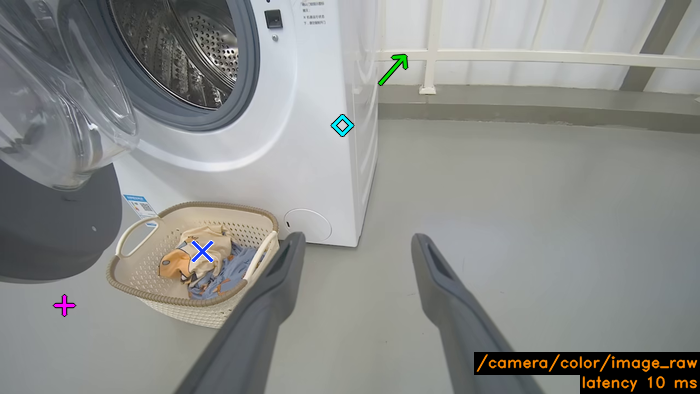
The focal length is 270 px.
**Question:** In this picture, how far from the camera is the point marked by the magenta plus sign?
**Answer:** 56.0 centimeters

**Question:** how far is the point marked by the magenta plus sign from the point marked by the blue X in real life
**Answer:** 35.1 centimeters

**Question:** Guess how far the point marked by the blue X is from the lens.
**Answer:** 53.9 centimeters

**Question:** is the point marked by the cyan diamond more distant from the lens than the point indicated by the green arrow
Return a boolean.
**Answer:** false

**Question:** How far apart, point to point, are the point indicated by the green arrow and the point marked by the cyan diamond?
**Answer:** 81.2 centimeters

